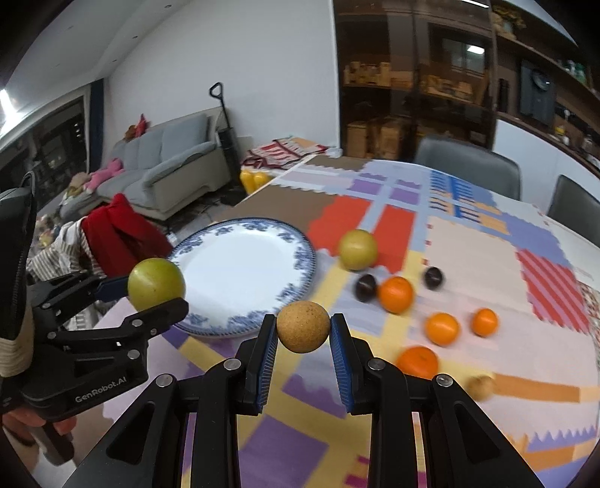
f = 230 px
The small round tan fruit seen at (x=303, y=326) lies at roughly 10.3 cm from the camera.
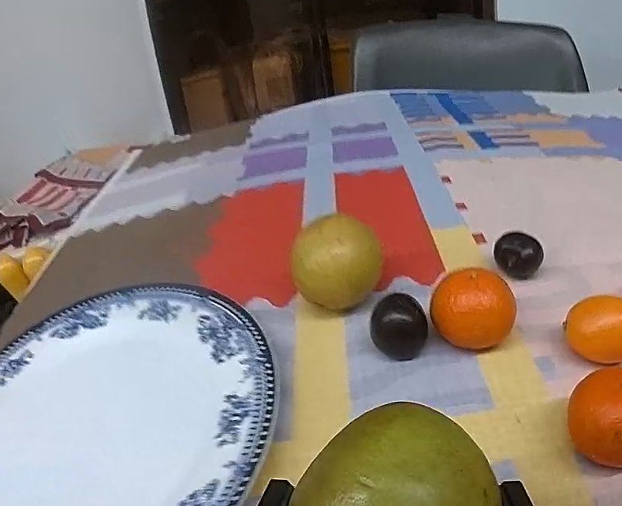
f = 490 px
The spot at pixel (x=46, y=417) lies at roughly 22.2 cm from the camera.
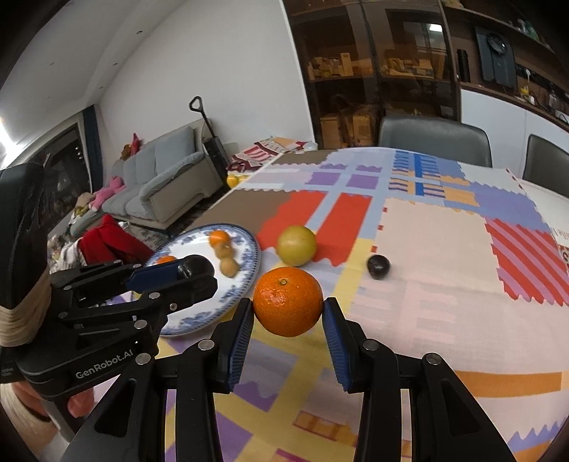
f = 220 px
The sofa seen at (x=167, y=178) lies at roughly 155.8 cm from the camera.
